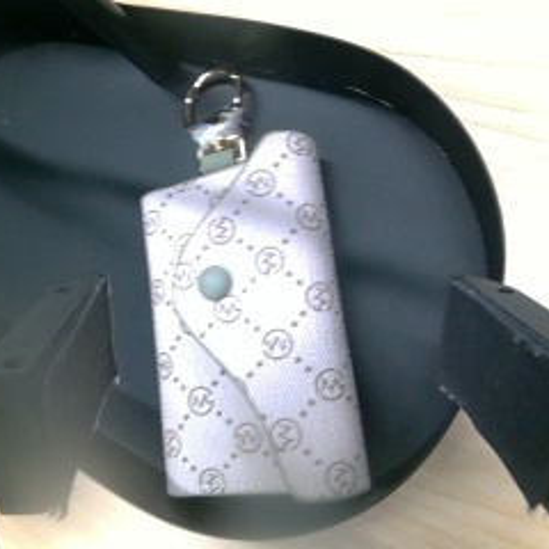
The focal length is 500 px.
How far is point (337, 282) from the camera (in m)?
0.146
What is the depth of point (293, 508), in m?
0.152
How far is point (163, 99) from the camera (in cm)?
19.9
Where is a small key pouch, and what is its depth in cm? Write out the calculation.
Position in the image: (252, 319)
Opposite edges: (229, 167), (270, 496)
Size in the image = sqrt((270 - 229)^2 + (496 - 167)^2) = 332 px
Real size: about 9.8 cm
Distance = focal length * real size / size in the image = 500 * 9.8 / 332 = 14.8 cm
